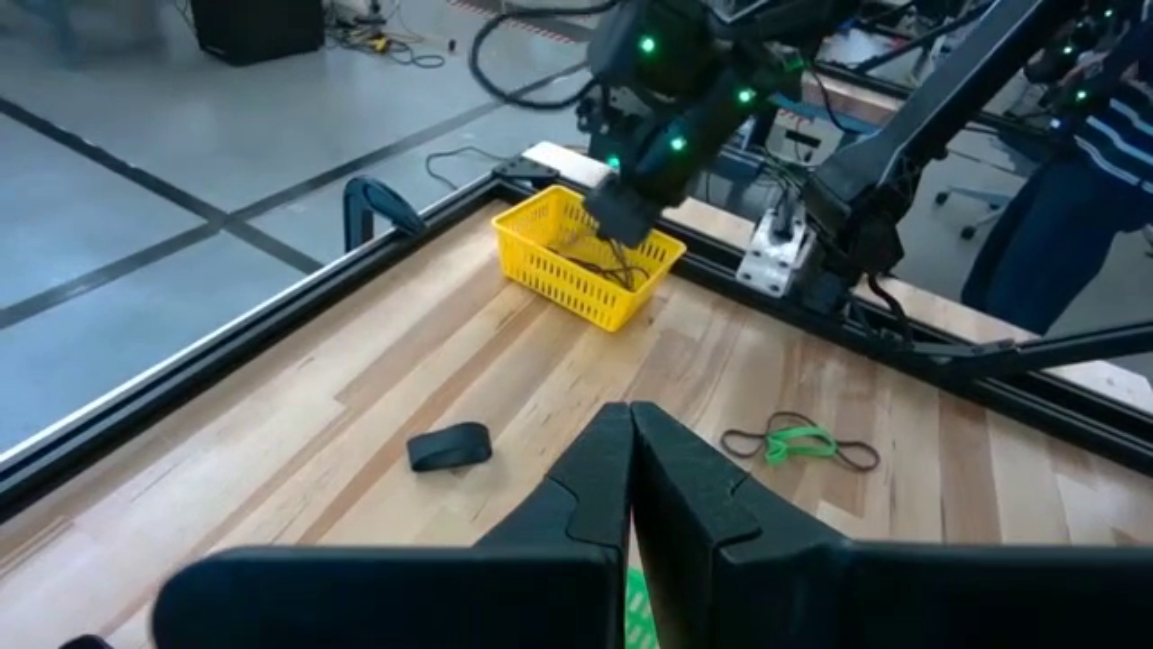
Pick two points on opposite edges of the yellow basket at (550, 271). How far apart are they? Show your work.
True span ~ 15.9 cm
Edge pixels: (500, 214), (653, 291)
Span in pixels = sqrt((653 - 500)**2 + (291 - 214)**2) = 171 px
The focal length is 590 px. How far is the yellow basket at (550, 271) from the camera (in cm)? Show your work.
Depth = focal length * true span / span in pixels = 590 * 15.9 / 171 = 54.9 cm
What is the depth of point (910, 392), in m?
0.538
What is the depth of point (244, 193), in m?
2.149
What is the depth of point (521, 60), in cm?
393.1
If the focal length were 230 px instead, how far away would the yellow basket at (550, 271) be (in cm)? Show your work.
Depth = focal length * true span / span in pixels = 230 * 15.9 / 171 = 21.4 cm
